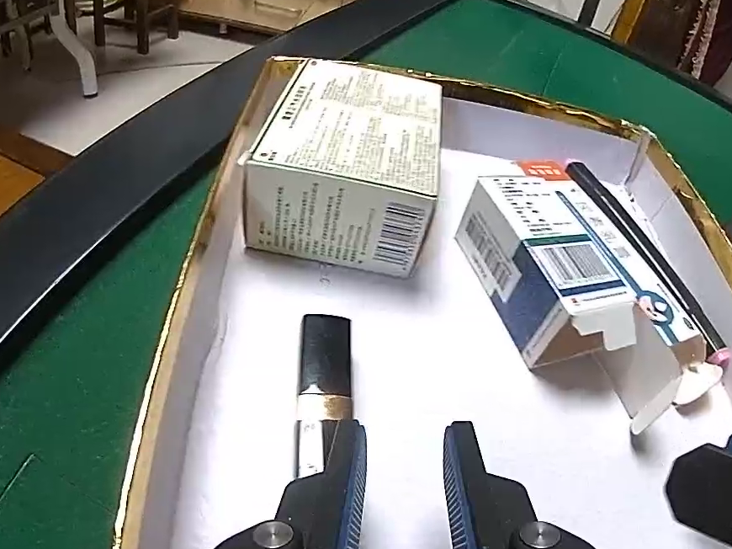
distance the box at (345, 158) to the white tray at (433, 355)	7.8 cm
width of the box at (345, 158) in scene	6.8 cm
